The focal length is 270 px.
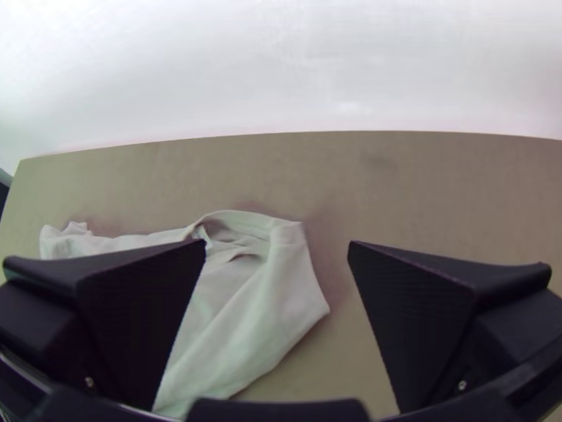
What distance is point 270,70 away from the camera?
254 mm

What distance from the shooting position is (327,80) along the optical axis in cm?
25.8

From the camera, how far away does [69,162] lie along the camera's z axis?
397 mm

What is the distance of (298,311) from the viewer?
0.218m

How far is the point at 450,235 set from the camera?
0.222 m

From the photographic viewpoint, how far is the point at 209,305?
23.9 cm

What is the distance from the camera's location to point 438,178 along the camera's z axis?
0.794ft

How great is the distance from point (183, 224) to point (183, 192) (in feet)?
0.134

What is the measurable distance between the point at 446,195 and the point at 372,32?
175 millimetres

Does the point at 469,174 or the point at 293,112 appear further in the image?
the point at 293,112

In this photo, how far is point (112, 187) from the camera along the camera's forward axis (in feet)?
1.117

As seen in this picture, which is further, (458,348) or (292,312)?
(292,312)

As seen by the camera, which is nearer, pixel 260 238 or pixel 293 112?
pixel 260 238

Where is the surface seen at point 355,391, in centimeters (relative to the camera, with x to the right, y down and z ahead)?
(6.7, 16.6, 19.8)

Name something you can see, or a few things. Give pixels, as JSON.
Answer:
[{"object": "t-shirt", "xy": [271, 312]}]

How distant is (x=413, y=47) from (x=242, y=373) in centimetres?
34.4

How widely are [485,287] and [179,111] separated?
360 millimetres

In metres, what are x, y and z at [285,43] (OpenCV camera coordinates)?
(0.005, -0.159, 0.220)
